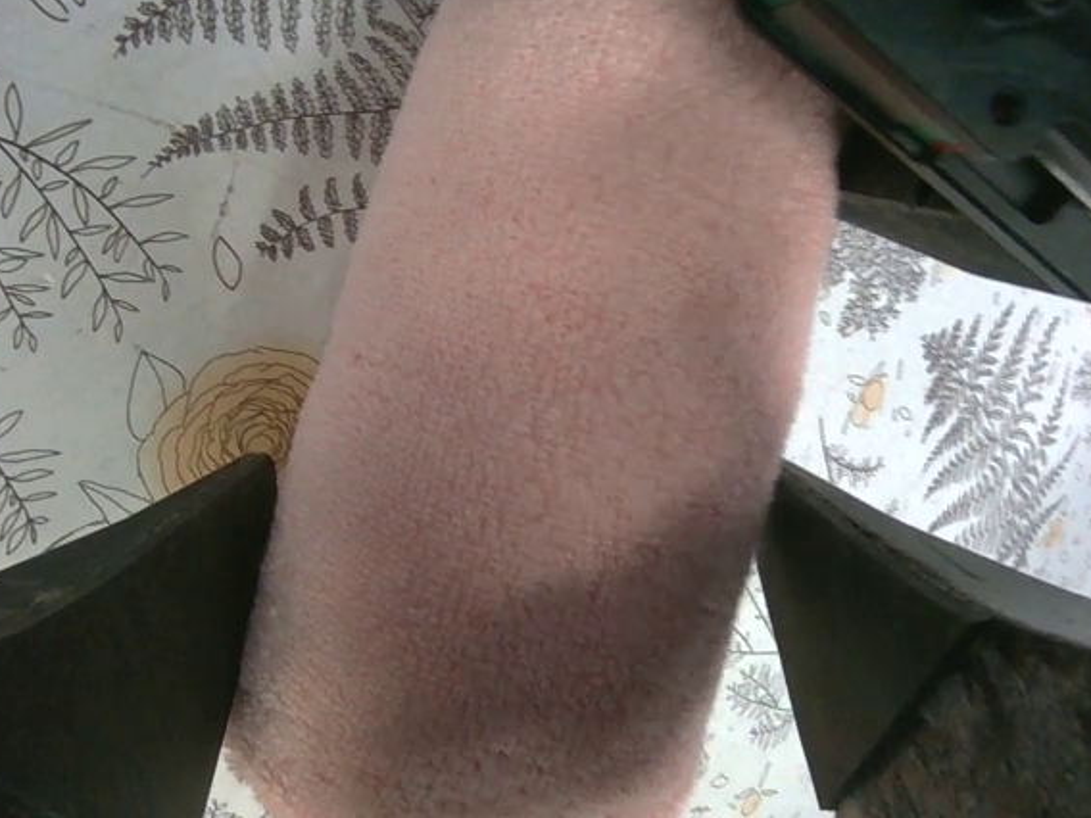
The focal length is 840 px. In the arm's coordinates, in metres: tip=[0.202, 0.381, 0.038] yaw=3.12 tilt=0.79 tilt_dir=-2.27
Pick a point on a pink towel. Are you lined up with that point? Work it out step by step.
Pink towel: pixel (534, 461)
Going straight down, the gripper lands at: (511, 464)
Error right in the image ≈ -0.016 m, after correcting for the viewing angle (in raw pixels, the point is right of the landing spot)
Error up in the image ≈ 0.017 m
Image right, in the arm's axes = (cos(yaw), sin(yaw)) = (cos(3.12), sin(3.12)) = (-1.000, 0.022)
Image up, in the arm's axes = (-sin(yaw), cos(yaw)) = (-0.022, -1.000)
Move = error right · image right + error up · image up = -0.016 · (-1.000, 0.022) + 0.017 · (-0.022, -1.000) = (0.016, -0.017) m
Goal = tip + move = (0.202, 0.381) + (0.016, -0.017) = (0.218, 0.364) m
Length of the move = √(0.016² + (-0.017)²) = 0.023 m
Lined up (within 0.02 m)? 0.023 ≥ 0.02, so no
